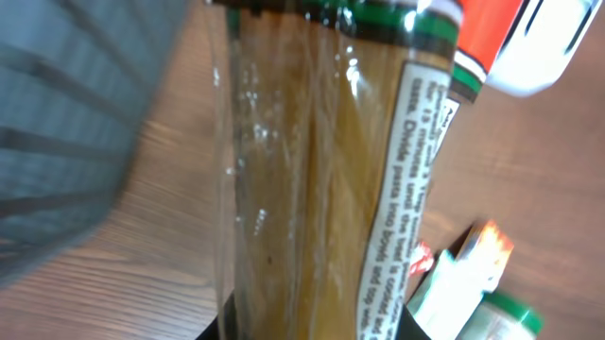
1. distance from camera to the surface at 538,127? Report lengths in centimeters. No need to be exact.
Roughly 48cm.
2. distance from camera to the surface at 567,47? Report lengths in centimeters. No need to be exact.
Roughly 40cm.
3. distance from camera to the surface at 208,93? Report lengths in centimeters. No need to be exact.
Roughly 39cm.
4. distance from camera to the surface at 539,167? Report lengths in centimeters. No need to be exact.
Roughly 48cm.
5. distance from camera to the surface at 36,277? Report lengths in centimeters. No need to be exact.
Roughly 35cm.
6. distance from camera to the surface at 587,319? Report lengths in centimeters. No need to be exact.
Roughly 47cm.
